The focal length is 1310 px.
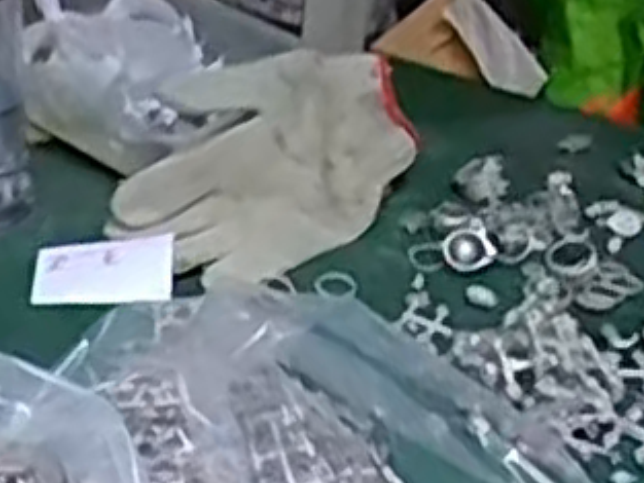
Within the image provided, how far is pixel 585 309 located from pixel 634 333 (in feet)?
0.102

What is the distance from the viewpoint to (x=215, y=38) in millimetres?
847

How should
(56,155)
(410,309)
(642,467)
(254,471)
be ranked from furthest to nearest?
(56,155), (410,309), (642,467), (254,471)

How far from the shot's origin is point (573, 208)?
0.775 metres

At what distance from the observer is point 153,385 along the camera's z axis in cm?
56.5

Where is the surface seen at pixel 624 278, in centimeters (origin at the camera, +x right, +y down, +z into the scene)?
(16.3, 2.1, 73.1)

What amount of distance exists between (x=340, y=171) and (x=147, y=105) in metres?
0.125

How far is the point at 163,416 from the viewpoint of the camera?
55.3cm

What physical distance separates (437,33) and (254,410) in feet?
3.842

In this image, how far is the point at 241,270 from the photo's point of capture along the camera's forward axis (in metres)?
0.699

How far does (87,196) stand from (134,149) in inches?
1.60

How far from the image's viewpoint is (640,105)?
1716 mm

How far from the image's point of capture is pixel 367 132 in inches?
30.28

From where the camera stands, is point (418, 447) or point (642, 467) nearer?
point (418, 447)

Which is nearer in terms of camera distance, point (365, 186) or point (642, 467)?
point (642, 467)

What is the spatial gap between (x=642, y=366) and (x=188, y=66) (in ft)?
1.096

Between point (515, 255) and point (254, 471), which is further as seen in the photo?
point (515, 255)

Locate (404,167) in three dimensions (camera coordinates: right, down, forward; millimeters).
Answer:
(48, -43, 782)

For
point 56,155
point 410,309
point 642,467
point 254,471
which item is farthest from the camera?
point 56,155

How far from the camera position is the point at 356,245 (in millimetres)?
742

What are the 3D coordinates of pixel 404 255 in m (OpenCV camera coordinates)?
(0.045, 0.008, 0.737)

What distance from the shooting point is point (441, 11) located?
5.378ft

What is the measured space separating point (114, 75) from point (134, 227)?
0.116 m
